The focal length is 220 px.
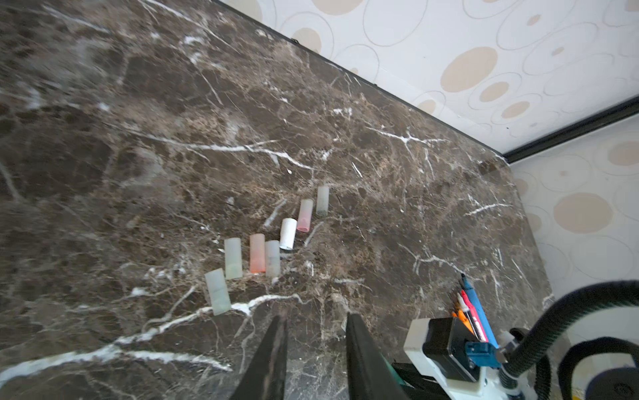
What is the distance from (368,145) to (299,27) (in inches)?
8.88

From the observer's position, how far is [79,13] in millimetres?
223

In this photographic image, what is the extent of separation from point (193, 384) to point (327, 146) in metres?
0.291

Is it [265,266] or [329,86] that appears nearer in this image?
[265,266]

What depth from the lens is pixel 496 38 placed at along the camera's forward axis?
0.420m

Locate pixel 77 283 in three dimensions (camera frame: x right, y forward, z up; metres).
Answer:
(-0.179, 0.167, -0.059)

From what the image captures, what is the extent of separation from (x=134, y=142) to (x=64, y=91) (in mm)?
65

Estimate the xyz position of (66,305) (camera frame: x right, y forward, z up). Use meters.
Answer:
(-0.181, 0.161, -0.071)

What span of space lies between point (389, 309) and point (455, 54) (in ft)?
1.546

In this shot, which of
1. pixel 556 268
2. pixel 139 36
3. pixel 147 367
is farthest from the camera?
pixel 556 268

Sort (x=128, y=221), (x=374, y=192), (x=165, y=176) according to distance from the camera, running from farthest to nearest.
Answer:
(x=374, y=192), (x=165, y=176), (x=128, y=221)

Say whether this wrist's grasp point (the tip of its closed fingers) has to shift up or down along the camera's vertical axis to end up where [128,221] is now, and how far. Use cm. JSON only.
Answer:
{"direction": "up", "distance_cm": 3.3}

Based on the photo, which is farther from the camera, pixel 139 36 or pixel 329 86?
pixel 329 86

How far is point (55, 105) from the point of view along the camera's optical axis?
0.192 meters

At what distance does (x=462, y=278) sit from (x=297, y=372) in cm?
33.1

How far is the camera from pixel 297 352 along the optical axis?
230 mm

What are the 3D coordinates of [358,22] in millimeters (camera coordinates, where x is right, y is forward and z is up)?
(73, 387, 287)

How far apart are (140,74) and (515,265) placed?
76.2 cm

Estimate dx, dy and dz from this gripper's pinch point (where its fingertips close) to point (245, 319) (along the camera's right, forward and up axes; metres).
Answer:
(-0.069, 0.120, -0.057)

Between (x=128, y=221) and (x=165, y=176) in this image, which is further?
(x=165, y=176)

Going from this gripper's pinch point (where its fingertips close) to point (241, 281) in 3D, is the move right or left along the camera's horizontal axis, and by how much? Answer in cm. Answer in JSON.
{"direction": "left", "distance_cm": 7.5}

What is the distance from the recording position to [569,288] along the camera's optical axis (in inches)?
23.93

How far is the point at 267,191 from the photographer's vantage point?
0.876 ft

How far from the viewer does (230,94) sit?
0.922 feet

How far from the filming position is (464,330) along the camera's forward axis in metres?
0.177

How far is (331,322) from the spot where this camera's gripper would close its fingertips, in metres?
0.182

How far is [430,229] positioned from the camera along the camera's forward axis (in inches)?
15.89
